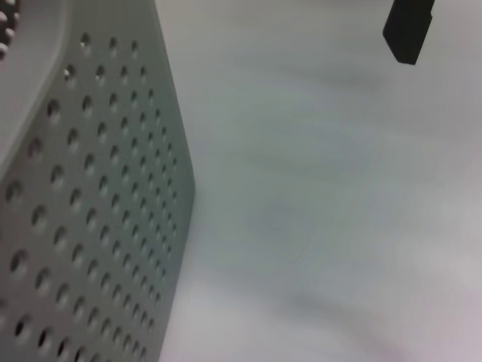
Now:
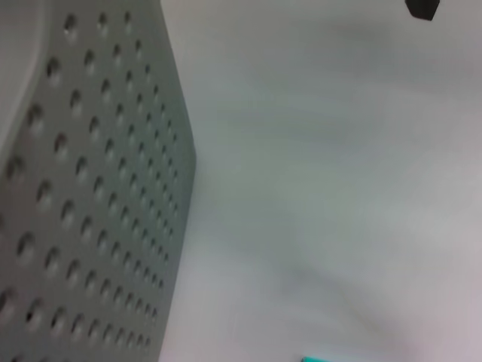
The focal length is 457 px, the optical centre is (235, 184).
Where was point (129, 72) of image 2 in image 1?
[134, 92]
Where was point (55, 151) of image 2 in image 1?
[68, 144]
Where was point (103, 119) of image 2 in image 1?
[110, 127]
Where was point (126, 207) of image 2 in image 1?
[127, 211]
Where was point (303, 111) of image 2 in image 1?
[295, 146]
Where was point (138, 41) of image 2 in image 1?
[142, 66]
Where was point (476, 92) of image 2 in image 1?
[456, 129]
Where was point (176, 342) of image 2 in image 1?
[172, 361]
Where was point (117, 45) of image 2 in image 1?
[124, 67]
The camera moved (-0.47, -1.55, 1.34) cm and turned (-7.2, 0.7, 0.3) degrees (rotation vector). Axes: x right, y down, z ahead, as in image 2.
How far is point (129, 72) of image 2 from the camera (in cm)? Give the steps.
Match in image 1: (134, 92)
Lens distortion: small
Without the rotation = (134, 92) rotated by (7.2, -0.7, -0.3) degrees = (124, 31)
Shift in y = 31 - 72 = -41 px
Pixels from centre = 31 - 184 = -153 px
Depth = (focal length · move down - pixels from centre · move ahead) / shift = (457 · (-1.55) - (-153) · 1.34) / (-41) = (-708.35 - (-205.02)) / (-41) = -503.33 / (-41) = 12.3 cm
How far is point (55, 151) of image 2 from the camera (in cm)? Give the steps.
Match in image 1: (68, 144)
Lens distortion: small
Without the rotation = (68, 144) rotated by (7.2, -0.7, -0.3) degrees = (58, 86)
Shift in y = 86 - 151 = -65 px
Pixels from centre = 86 - 184 = -98 px
Depth = (focal length · move down - pixels from centre · move ahead) / shift = (457 · (-1.55) - (-98) · 1.34) / (-65) = (-708.35 - (-131.32)) / (-65) = -577.03 / (-65) = 8.9 cm
